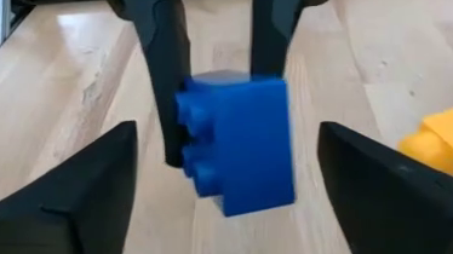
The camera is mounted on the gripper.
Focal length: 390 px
Input: Looking at the small blue plastic block, how wide is it? Tell me briefly.
Output: Around 3 cm across.
